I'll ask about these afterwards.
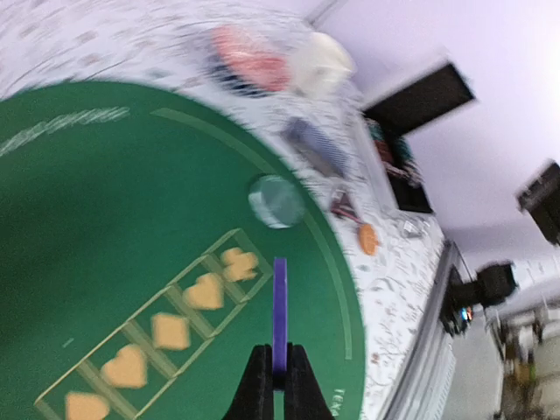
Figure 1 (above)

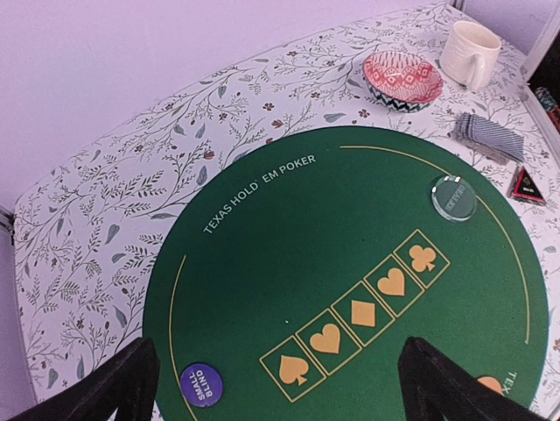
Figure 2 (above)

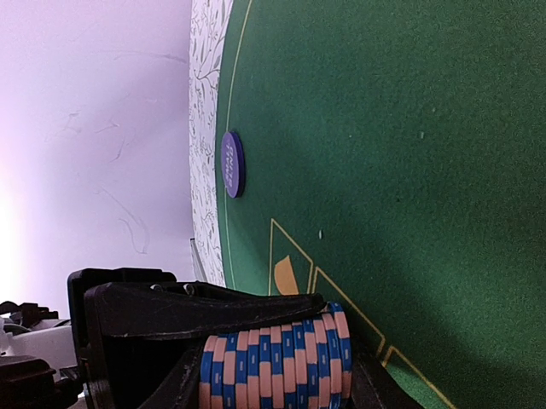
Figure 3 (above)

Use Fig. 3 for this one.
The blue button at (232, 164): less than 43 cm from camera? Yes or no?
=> Yes.
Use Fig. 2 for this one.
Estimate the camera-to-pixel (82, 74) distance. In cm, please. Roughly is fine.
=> 36 cm.
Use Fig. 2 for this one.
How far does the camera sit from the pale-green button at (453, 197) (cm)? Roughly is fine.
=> 32 cm.
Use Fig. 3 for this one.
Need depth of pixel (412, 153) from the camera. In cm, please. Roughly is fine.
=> 6 cm.
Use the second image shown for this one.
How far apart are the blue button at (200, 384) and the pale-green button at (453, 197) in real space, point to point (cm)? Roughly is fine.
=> 35 cm.
